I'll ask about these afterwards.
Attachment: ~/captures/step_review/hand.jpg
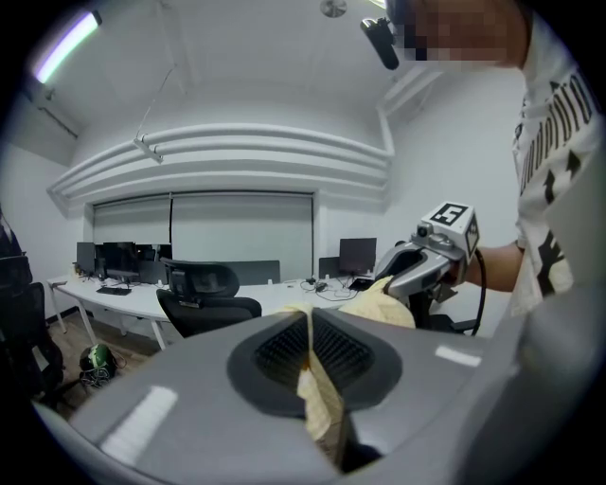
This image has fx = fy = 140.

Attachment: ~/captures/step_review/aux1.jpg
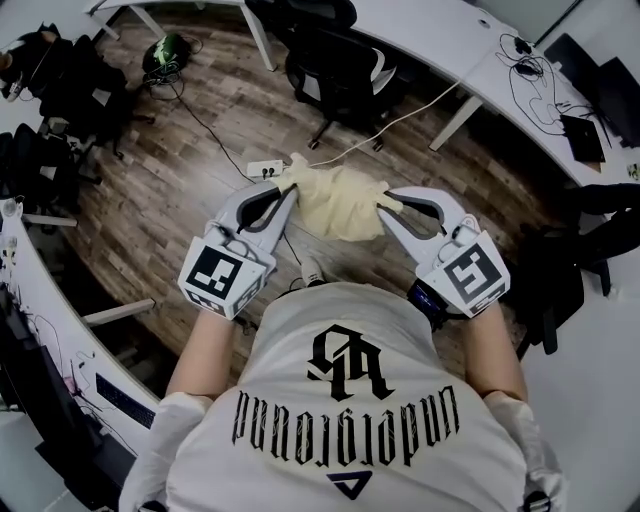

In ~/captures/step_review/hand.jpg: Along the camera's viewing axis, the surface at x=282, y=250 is 1.71m out.
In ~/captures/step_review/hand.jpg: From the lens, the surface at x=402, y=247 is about 0.22m away.
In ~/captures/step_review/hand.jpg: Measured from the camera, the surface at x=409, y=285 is 0.15m away.
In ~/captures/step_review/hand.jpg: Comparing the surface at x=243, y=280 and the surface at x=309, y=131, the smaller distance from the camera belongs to the surface at x=309, y=131.
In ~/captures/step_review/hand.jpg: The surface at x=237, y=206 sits 1.55m from the camera.
